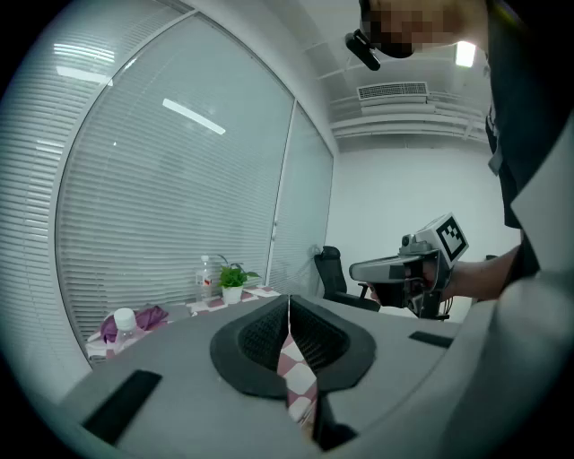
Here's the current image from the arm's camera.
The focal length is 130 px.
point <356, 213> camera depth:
179.9 cm.
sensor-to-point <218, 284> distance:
54.1 cm.
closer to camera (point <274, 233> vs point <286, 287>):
Point <274, 233>.
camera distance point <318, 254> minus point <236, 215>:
101.9 cm.
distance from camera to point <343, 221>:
185.2 cm.
